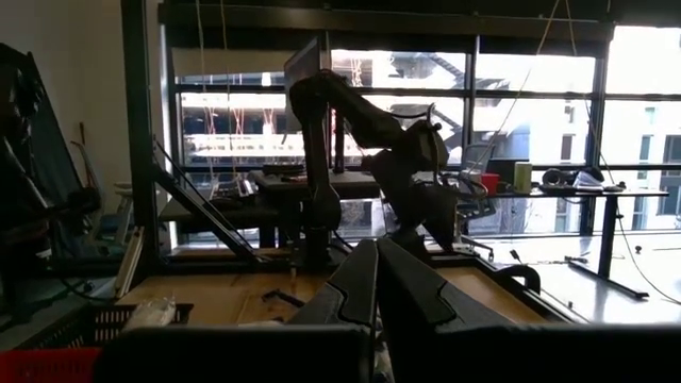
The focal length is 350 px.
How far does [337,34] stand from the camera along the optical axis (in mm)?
3418

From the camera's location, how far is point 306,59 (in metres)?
1.250

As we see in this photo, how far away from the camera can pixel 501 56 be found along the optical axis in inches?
136.81

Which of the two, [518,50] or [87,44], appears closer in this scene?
[87,44]

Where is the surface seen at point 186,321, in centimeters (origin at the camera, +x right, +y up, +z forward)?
(-22.0, -17.8, 46.9)

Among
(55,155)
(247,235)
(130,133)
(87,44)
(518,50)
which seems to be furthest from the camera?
(518,50)

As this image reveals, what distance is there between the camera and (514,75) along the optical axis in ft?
11.476

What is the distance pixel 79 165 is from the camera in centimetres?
318.1

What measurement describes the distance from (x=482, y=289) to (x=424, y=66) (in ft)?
10.548

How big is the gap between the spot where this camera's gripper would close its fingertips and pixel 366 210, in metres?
3.222

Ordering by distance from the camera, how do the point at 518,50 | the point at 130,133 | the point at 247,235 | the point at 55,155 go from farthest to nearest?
the point at 518,50 > the point at 55,155 > the point at 247,235 > the point at 130,133

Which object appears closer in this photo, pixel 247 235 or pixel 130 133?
pixel 130 133

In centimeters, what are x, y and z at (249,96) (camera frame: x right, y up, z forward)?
(-96.3, 93.3, 337.6)

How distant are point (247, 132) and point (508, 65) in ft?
8.903

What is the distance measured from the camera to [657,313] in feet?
7.482

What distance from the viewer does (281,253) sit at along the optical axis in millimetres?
802

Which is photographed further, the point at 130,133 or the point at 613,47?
the point at 613,47

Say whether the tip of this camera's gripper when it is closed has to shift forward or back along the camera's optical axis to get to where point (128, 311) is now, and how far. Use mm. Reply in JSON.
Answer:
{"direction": "forward", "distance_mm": 359}

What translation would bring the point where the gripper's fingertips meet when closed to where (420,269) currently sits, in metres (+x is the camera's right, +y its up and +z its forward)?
(0.007, 0.000, -0.028)

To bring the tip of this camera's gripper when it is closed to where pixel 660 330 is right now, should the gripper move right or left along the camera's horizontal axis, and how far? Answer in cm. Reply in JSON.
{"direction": "right", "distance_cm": 2.2}

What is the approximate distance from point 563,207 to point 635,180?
86.7 cm

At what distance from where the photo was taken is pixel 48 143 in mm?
2565

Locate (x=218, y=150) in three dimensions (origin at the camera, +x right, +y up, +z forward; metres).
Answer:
(-1.288, 0.408, 3.437)

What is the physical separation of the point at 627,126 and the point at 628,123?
0.024 metres

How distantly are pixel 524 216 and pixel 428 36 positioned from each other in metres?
2.075

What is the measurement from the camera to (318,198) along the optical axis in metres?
0.730

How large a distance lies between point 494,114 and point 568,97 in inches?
31.53
